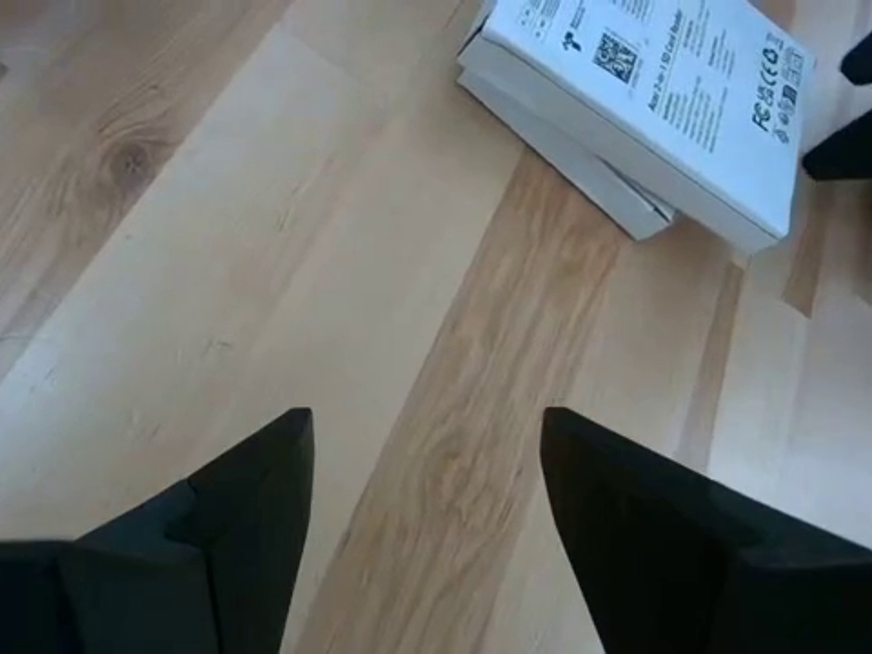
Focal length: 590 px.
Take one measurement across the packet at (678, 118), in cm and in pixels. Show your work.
Actual size: about 11.3 cm
Edges: (471, 93), (801, 133)
Size in the image = sqrt((801 - 471)^2 + (133 - 93)^2) = 332 px
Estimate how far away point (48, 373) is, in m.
0.13
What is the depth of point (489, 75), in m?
0.17
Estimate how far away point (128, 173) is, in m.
0.15
